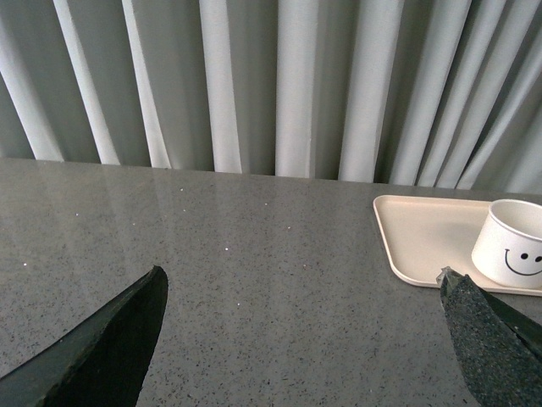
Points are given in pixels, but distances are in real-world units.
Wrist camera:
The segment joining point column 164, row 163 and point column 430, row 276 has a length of 54.8 centimetres.
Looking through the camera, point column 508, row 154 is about 64.1 centimetres away.
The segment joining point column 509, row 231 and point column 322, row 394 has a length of 29.4 centimetres.
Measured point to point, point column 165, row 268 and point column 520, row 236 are 44.2 centimetres apart.
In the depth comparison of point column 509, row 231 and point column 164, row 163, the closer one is point column 509, row 231.
